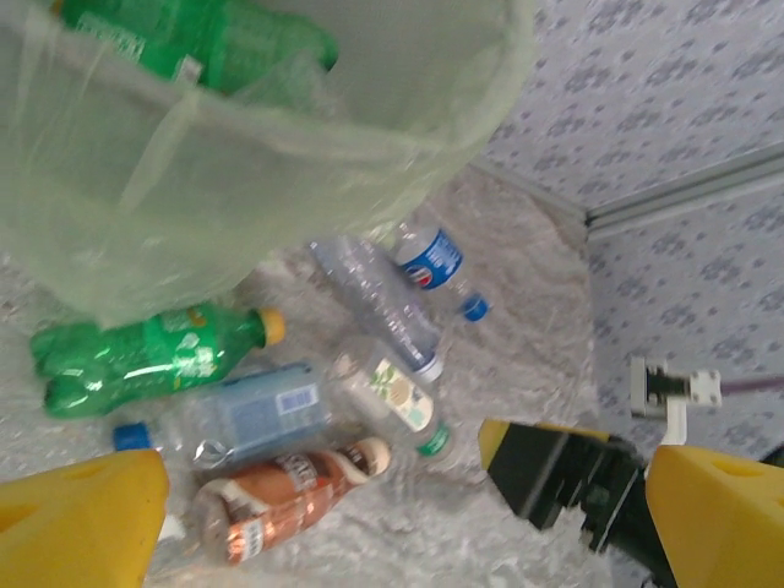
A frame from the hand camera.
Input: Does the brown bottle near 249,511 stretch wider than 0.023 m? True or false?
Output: True
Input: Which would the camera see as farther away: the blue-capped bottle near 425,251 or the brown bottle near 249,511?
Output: The blue-capped bottle
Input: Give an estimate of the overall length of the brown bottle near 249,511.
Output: 0.165 m
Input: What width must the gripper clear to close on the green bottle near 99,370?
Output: 0.051 m
